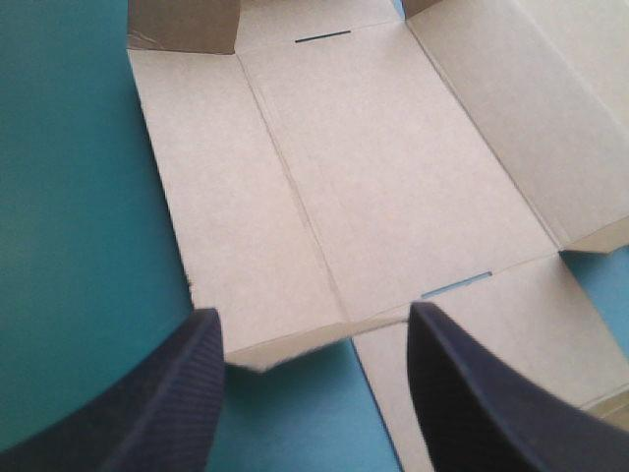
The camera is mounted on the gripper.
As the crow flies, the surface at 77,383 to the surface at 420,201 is 27.1 centimeters.
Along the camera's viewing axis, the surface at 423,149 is 41.3 centimeters out.
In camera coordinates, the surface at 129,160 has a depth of 38.6 centimeters.
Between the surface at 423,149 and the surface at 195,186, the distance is 19.1 centimeters.
